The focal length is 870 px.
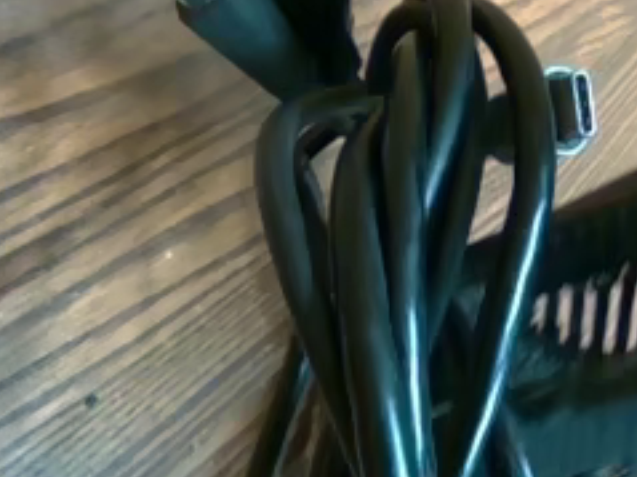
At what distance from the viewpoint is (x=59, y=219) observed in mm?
161

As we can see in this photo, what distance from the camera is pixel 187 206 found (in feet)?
0.599

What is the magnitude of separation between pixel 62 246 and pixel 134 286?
0.017 m

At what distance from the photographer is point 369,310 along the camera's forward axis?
0.084 m

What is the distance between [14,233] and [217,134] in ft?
0.161

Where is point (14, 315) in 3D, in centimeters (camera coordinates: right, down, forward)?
(-5.1, 1.3, 15.5)

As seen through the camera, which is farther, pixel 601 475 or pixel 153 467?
pixel 153 467

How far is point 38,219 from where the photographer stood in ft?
0.517

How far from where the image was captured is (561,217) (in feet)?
0.468

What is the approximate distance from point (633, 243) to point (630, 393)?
0.054 metres

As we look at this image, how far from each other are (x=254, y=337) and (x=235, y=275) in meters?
0.016

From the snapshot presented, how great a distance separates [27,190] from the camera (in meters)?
0.156

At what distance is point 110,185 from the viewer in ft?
0.553

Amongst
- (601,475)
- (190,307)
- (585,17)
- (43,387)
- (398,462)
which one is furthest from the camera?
(585,17)

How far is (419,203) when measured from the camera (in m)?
0.092

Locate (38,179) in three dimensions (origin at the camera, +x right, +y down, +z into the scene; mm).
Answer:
(-47, -10, 157)

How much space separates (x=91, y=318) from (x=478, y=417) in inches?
3.79

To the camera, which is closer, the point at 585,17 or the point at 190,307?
the point at 190,307

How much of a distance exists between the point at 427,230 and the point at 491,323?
0.012 metres

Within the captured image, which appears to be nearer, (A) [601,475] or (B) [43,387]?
(A) [601,475]

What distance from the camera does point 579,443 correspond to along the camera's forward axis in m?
0.096

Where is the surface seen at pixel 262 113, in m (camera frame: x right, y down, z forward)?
(-0.012, -0.028, 0.196)

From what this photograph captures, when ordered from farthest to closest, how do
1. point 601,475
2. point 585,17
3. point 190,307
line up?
point 585,17
point 190,307
point 601,475
